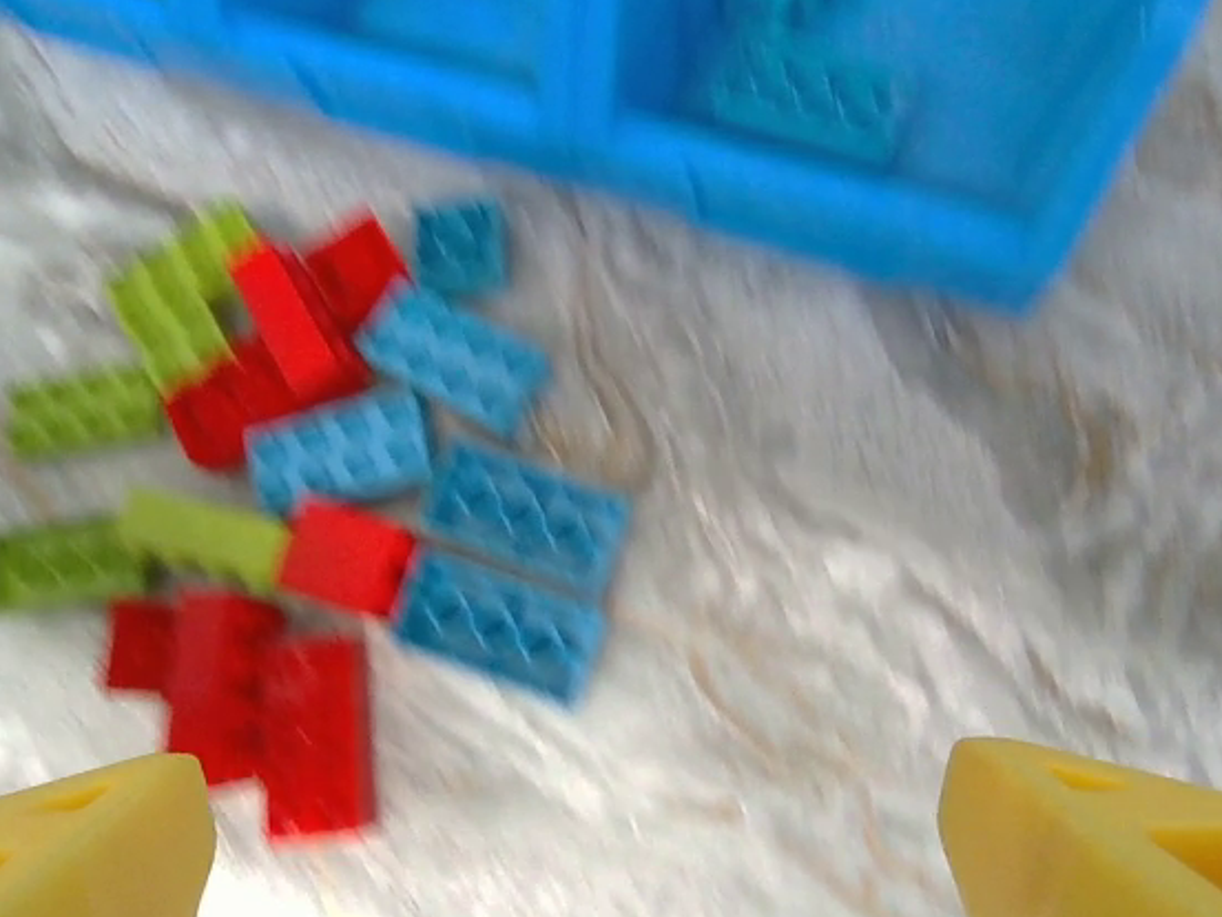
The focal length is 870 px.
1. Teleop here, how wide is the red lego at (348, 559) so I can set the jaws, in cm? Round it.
about 4 cm
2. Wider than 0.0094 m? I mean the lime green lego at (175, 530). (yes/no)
yes
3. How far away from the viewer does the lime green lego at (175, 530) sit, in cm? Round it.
about 29 cm
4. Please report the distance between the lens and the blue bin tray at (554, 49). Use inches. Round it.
about 10 in
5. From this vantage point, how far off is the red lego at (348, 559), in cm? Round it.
about 28 cm
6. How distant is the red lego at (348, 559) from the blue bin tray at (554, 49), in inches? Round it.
about 7 in
